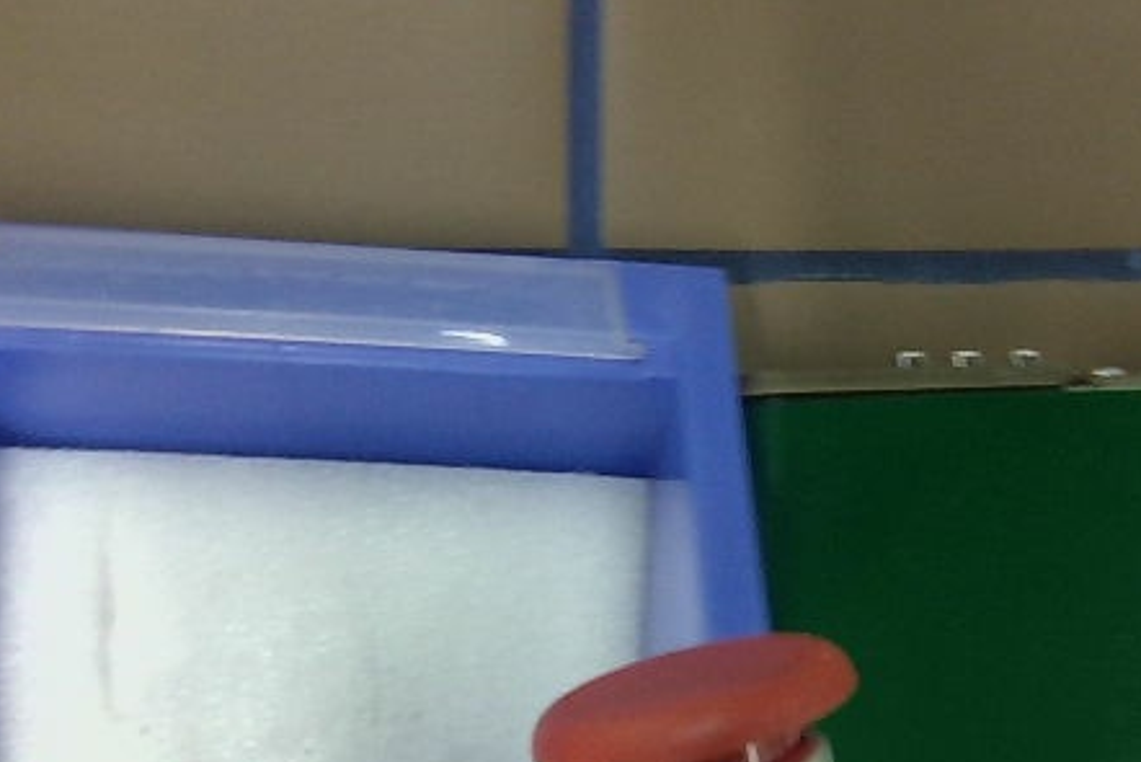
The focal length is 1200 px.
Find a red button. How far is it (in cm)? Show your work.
Position in the image: (695, 719)
Opposite edges: (533, 745), (846, 696)
Span in the image = √((846 - 533)² + (745 - 696)²) = 317 px
Physical span ≈ 3.9 cm
Distance from the camera = focal length · physical span / span in the image = 1200 · 3.9 / 317 = 14.8 cm
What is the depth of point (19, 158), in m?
0.325
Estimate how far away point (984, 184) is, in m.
0.360
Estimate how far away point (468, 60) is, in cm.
34.0
